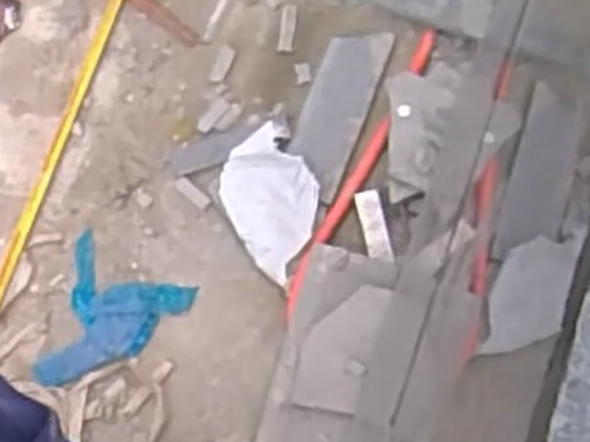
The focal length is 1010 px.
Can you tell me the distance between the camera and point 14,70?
1566 mm

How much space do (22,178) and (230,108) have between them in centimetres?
34.1

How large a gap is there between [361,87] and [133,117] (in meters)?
0.354

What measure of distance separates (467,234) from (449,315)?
11.7 cm

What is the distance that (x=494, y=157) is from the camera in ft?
4.729

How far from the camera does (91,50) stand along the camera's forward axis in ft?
5.139

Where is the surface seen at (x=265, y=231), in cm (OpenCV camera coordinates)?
(-4.4, 1.5, 149.0)

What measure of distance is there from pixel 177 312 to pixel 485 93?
0.547 metres

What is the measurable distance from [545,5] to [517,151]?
0.219 m

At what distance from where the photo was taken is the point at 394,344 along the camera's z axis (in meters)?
1.360

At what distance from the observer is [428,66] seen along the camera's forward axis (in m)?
1.539

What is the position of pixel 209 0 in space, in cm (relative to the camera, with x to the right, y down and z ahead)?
(-13.5, -34.6, 157.4)

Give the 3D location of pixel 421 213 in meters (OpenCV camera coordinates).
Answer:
(0.183, -0.011, 1.463)

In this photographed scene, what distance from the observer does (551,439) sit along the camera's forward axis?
0.329m

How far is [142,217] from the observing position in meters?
1.521

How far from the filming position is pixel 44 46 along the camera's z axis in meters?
1.577

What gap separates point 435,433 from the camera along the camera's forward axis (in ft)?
4.605

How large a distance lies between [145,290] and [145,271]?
32 millimetres
